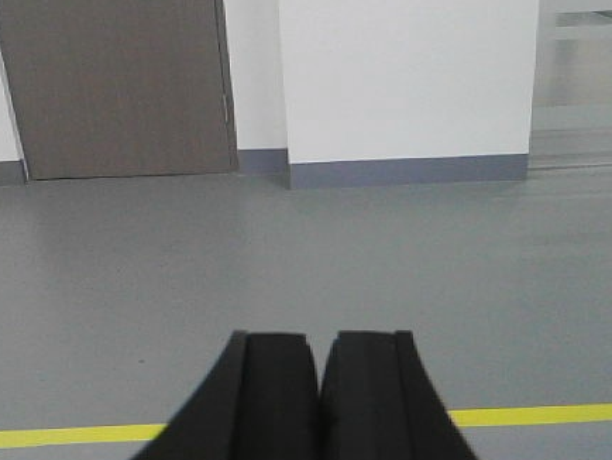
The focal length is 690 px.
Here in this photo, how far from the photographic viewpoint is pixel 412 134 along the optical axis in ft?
8.65

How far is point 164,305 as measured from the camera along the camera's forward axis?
195.5cm

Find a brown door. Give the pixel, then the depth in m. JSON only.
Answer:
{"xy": [102, 30], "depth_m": 2.744}

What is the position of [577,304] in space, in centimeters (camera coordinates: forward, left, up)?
(182.7, -71.4, -19.5)

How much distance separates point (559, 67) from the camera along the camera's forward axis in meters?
2.61

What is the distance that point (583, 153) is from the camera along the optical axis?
274.3 centimetres

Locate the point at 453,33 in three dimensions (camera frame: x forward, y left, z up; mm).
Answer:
(2482, -533, 714)

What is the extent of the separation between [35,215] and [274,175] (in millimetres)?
929

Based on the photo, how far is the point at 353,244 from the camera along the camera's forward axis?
7.338 ft

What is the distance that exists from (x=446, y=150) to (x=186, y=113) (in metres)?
1.07

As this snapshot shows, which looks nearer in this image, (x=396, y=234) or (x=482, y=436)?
(x=482, y=436)

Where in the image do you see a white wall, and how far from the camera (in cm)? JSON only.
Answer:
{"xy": [405, 21], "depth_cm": 247.1}

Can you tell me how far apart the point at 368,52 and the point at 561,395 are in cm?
146.8

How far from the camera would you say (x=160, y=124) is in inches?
113.66

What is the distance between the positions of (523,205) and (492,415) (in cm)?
116.7

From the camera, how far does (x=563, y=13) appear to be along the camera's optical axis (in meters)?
2.53

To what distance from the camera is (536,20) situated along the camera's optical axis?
246.0cm

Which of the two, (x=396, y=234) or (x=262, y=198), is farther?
(x=262, y=198)

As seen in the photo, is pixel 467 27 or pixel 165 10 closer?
pixel 467 27
